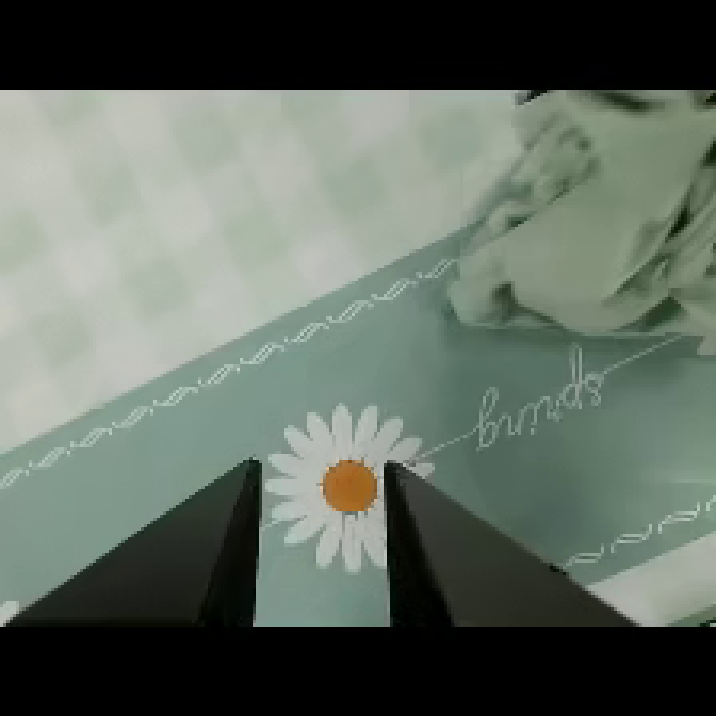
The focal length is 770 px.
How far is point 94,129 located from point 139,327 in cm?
14.8

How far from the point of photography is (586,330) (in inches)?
20.49

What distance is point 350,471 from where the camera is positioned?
544mm

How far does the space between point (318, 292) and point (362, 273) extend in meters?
0.034

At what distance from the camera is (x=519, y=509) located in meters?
0.533

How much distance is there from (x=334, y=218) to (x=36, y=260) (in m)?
0.220

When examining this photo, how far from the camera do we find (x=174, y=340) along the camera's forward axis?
1.814 ft

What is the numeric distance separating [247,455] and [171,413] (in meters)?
0.063

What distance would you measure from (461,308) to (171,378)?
0.213 metres

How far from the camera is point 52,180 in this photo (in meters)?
0.559

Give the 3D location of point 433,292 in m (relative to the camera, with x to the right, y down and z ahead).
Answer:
(0.069, -0.055, 0.538)

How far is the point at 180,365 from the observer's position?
55.3 centimetres

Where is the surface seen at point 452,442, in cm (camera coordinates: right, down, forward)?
(8.3, 5.1, 53.7)

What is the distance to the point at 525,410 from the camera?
533 millimetres

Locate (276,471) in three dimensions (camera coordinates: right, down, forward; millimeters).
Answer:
(-41, 72, 548)

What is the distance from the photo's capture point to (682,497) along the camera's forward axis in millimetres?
524

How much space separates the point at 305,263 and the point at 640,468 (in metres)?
0.272

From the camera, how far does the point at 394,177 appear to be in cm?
54.0
